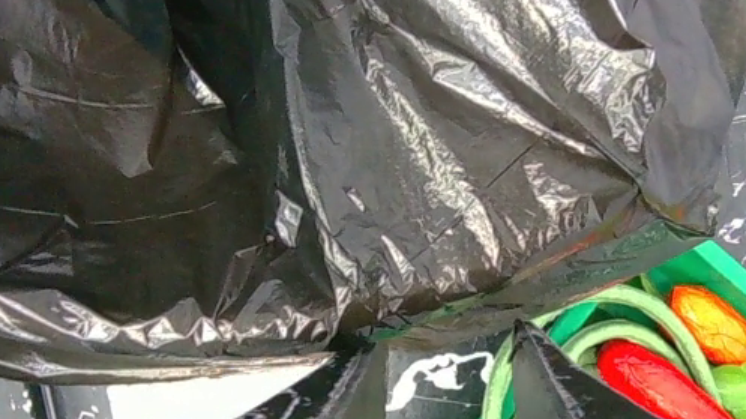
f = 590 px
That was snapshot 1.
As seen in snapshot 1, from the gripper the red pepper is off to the right.
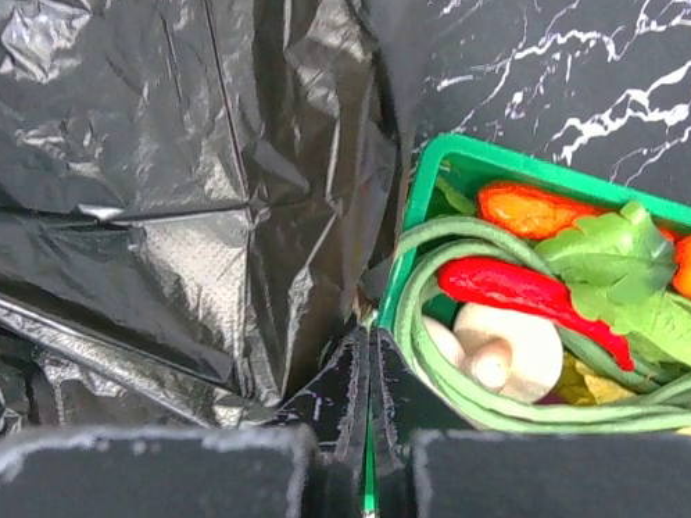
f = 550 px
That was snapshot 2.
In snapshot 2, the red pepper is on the right.
